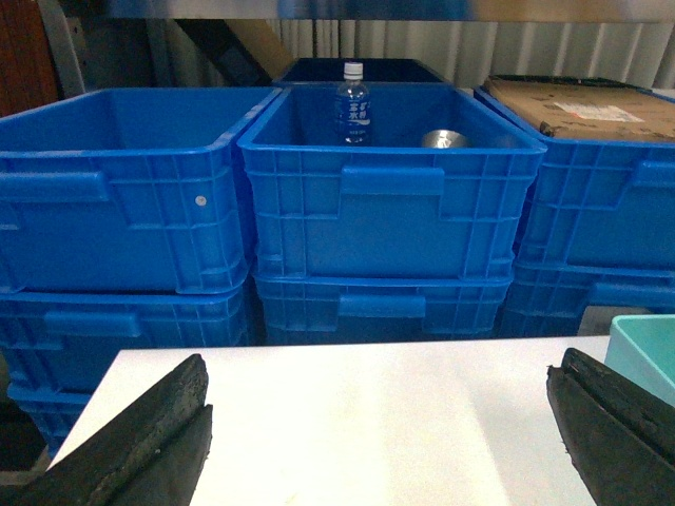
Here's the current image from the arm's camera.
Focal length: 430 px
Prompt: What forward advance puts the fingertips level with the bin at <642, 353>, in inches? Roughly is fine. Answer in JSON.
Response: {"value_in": 7}

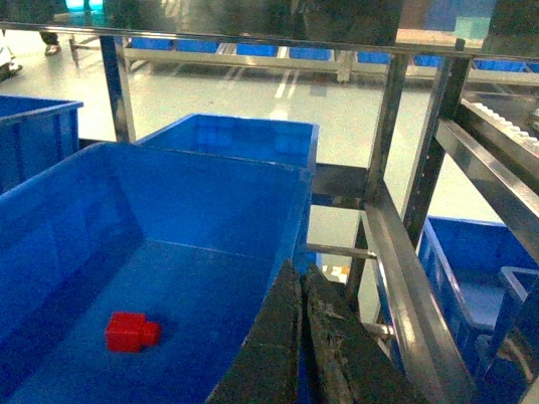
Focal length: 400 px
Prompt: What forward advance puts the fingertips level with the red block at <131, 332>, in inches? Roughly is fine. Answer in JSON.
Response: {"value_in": 9}

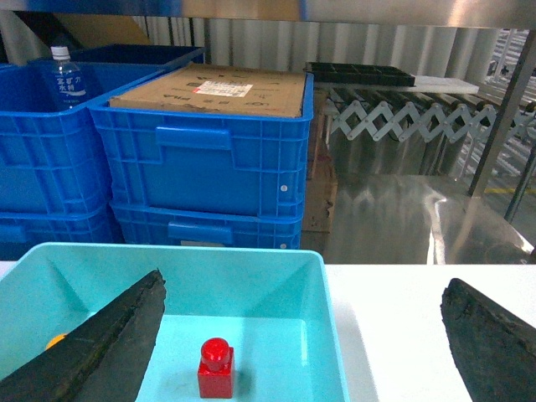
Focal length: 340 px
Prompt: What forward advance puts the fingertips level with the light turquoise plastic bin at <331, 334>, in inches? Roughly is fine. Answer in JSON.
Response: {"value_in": 4}

